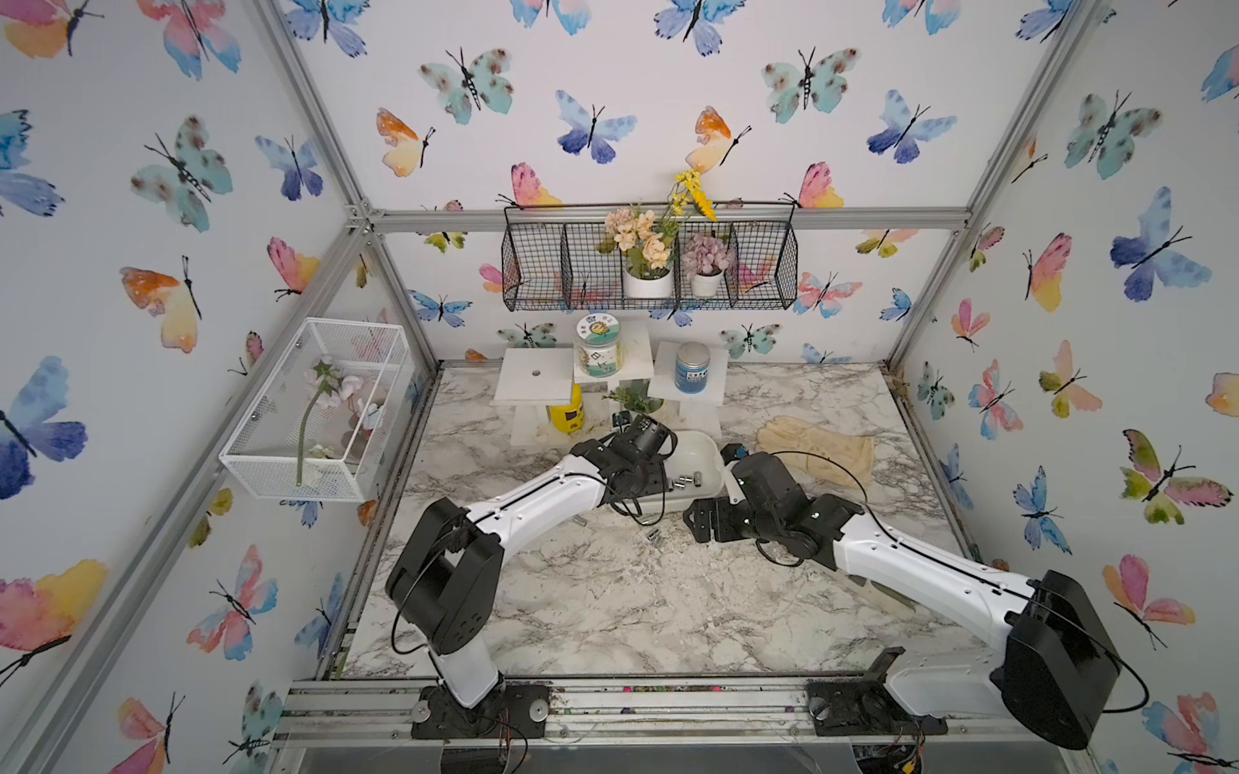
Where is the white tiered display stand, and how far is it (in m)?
(529, 382), 0.992 m
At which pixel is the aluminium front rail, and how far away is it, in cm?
(581, 714), 76.2 cm
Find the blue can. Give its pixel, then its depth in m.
(691, 362), 0.906 m
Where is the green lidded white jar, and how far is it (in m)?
(598, 334), 0.841 m
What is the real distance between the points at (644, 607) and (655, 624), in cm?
3.4
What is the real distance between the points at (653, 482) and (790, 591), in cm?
33.3
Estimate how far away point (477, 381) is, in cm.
121.0
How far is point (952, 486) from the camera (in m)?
1.060
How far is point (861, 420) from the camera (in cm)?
112.3
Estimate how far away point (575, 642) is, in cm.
82.1
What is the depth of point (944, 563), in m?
0.492
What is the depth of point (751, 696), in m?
0.774
